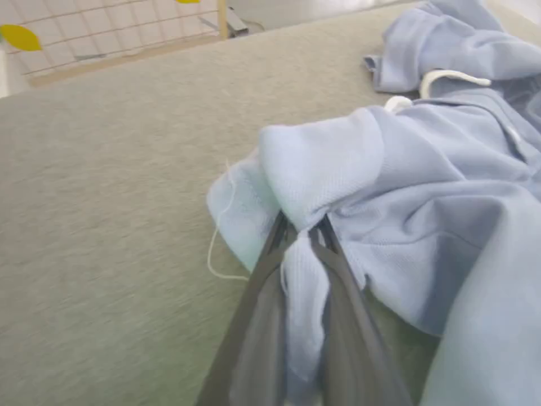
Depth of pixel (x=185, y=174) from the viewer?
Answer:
Pixel (x=185, y=174) sits about 15.9 cm away.
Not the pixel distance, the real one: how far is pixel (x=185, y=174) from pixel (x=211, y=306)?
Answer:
approx 7.3 cm
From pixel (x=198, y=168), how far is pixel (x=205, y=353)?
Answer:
It's about 9.5 cm.
